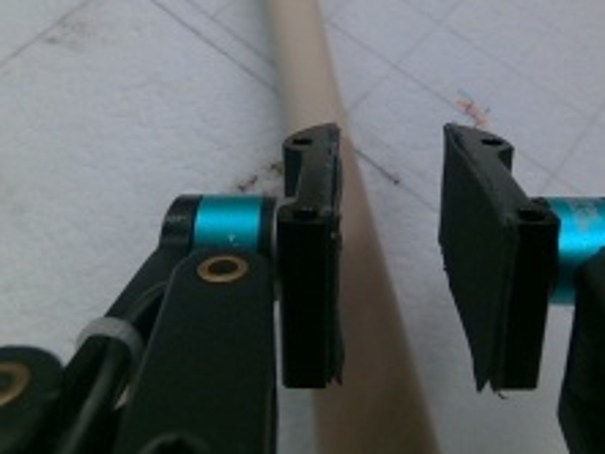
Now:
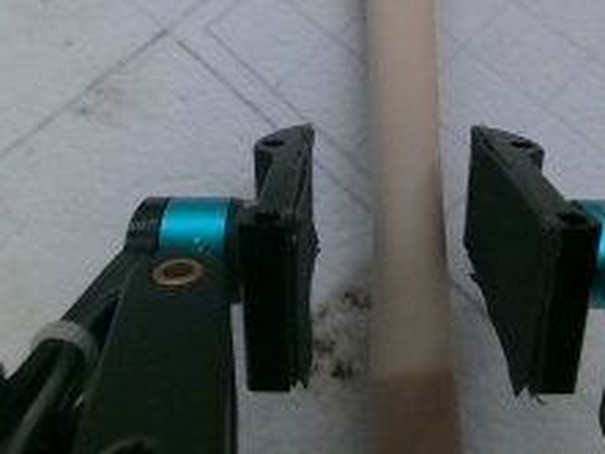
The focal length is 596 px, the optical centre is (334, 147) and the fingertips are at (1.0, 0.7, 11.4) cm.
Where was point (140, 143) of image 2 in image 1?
[101, 62]
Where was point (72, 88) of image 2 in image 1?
[42, 24]
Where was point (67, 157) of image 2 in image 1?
[38, 75]
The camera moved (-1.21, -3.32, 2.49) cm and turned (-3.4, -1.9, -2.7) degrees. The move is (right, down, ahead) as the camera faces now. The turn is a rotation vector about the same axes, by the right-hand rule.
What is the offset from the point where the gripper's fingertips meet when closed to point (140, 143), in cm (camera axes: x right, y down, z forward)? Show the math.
Match in image 1: (101, 62)
Lens distortion: small
With the camera's turn undone = (101, 62) rotated by (3.4, 1.9, 2.7) degrees = (126, 16)
Parallax in y = 16 - 143 = -127 px
Pixels from centre = 16 - 147 = -131 px
Depth = (focal length * move down - pixels from centre * move ahead) / parallax = (596 * (-3.32) - (-131) * 2.49) / (-127) = (-1978.72 - (-326.19)) / (-127) = -1652.53 / (-127) = 13.0 cm
Right of the camera = (x - centre x) * depth / focal length = (140 - 334) * 13.0 / 596 = -4.2 cm
Down from the camera = (y - centre y) * depth / focal length = (143 - 147) * 13.0 / 596 = -0.1 cm
From the fingertips = (right, down, depth) - fingertips = (-4.2, -0.1, 13.0) - (1.0, 0.7, 11.4) = (-5.2, -0.8, 1.6) cm
Between the fingers? no
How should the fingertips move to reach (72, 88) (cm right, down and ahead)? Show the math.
Match in image 1: (42, 24)
Lens distortion: small
With the camera's turn undone = (42, 24) rotated by (3.4, 1.9, 2.7) degrees = (69, -24)
Parallax in y = -24 - 88 = -112 px
Pixels from centre = -24 - 147 = -171 px
Depth = (focal length * move down - pixels from centre * move ahead) / parallax = (596 * (-3.32) - (-171) * 2.49) / (-112) = (-1978.72 - (-425.79)) / (-112) = -1552.93 / (-112) = 13.9 cm
Right of the camera = (x - centre x) * depth / focal length = (72 - 334) * 13.9 / 596 = -6.1 cm
Down from the camera = (y - centre y) * depth / focal length = (88 - 147) * 13.9 / 596 = -1.4 cm
From the fingertips = (right, down, depth) - fingertips = (-6.1, -1.4, 13.9) - (1.0, 0.7, 11.4) = (-7.1, -2.1, 2.5) cm
Between the fingers? no
